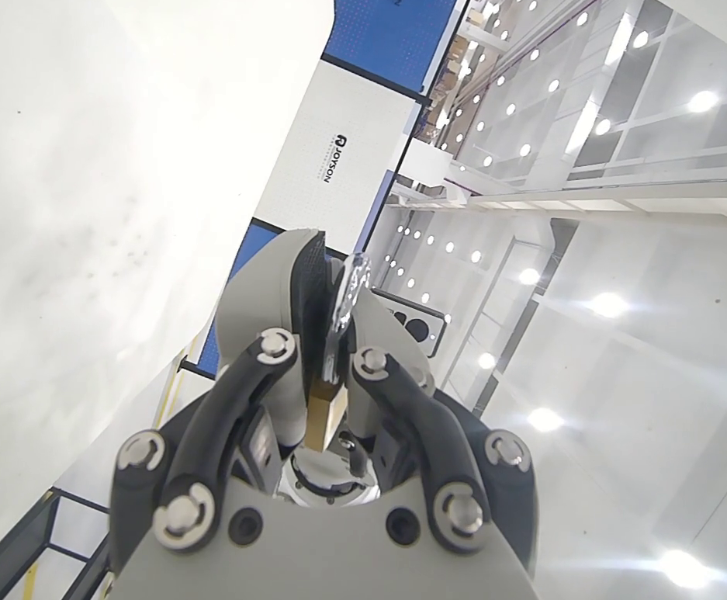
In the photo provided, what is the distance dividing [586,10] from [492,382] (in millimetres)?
9101

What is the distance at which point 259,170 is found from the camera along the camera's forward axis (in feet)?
1.75

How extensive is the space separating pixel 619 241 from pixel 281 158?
7.25 m

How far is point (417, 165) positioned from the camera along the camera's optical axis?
31.592 ft

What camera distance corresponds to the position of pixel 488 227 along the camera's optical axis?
1052.6cm

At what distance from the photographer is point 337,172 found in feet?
9.71

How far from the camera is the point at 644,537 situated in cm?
625.5

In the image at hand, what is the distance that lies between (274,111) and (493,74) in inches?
473.93

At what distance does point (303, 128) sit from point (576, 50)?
875.7 centimetres

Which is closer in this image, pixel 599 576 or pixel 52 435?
pixel 52 435

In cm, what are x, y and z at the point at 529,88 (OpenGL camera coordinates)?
(428.8, 542.8, -928.8)

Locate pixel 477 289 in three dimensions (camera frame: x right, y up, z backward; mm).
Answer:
(3225, 320, -10787)

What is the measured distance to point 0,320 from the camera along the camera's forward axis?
15.5cm

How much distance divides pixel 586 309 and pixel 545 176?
10.374ft

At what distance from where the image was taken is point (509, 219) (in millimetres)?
10069

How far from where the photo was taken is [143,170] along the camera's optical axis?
0.22 meters

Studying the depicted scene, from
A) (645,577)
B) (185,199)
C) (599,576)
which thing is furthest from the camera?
(599,576)

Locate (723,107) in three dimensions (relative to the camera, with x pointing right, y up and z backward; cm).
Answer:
(573.3, 301.4, -561.6)

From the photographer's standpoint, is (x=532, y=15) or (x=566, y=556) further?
(x=532, y=15)

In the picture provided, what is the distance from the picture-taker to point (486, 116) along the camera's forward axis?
34.797 ft

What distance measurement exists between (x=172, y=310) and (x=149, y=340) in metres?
0.05

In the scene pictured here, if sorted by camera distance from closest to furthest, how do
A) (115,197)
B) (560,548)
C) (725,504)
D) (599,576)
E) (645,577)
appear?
(115,197) < (725,504) < (645,577) < (599,576) < (560,548)

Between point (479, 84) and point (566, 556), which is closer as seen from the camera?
point (566, 556)
